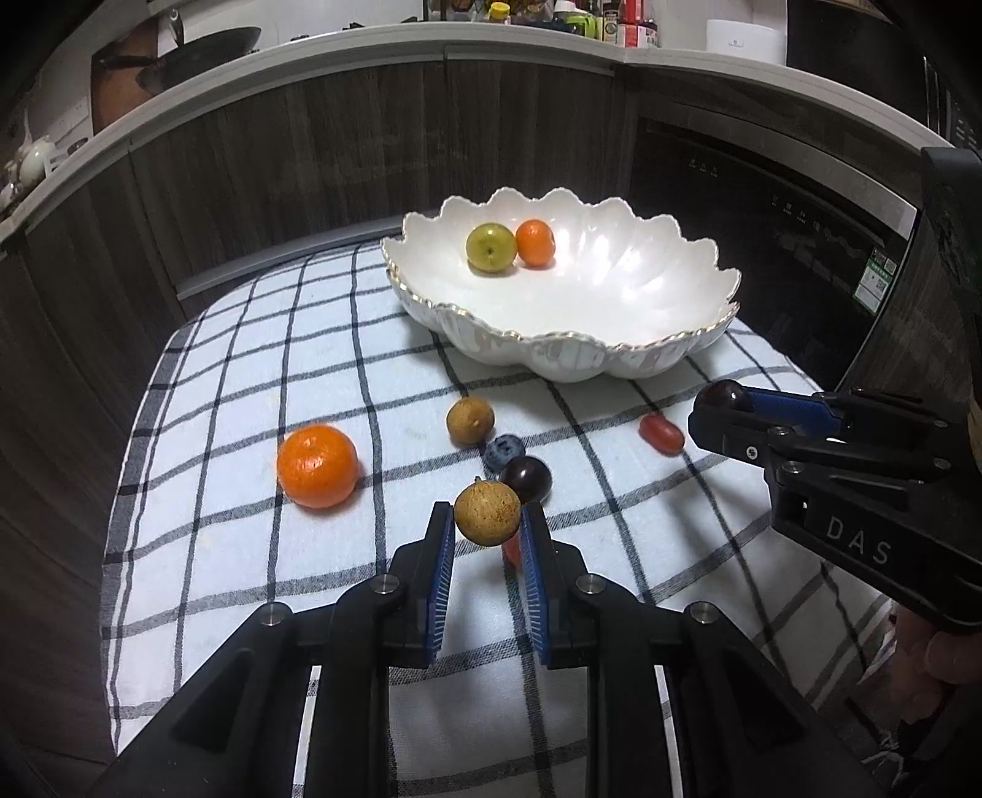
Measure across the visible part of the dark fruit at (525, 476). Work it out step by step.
True span ≈ 2.4 cm
Edges: (510, 461), (545, 496)
Apparent span = √((545 - 510)² + (496 - 461)²) = 49 px
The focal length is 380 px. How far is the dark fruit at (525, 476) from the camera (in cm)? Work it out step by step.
Distance from the camera = focal length · true span / apparent span = 380 · 2.4 / 49 = 18.6 cm
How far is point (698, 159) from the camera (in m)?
0.472
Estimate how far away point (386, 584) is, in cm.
7.3
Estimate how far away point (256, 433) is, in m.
0.217
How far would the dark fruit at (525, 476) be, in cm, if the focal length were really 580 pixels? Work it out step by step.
Distance from the camera = focal length · true span / apparent span = 580 · 2.4 / 49 = 28.4 cm
